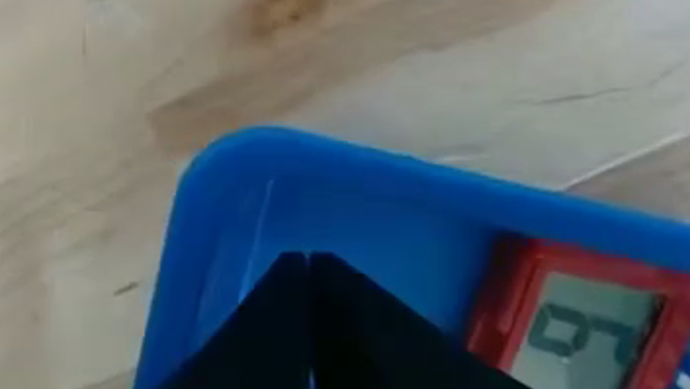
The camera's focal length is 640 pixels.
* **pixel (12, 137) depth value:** 0.108 metres
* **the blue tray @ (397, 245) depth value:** 0.121 metres
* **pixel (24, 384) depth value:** 0.125 metres
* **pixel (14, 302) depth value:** 0.119 metres
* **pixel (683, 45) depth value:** 0.115 metres
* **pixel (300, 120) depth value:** 0.112 metres
